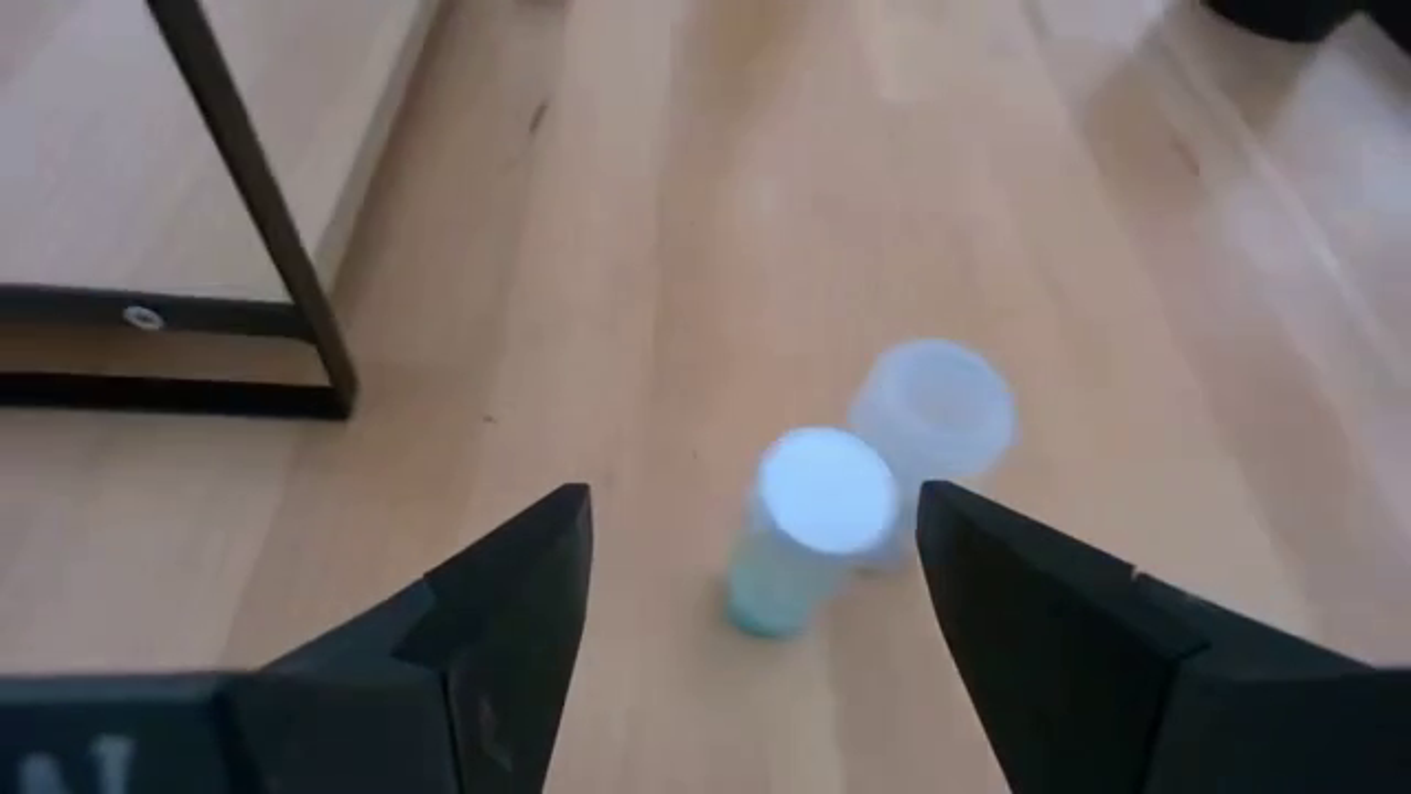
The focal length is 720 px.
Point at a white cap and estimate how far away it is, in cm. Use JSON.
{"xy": [825, 486], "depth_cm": 13.2}
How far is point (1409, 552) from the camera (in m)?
0.215
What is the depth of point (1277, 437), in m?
0.235
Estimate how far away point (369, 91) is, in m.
0.210
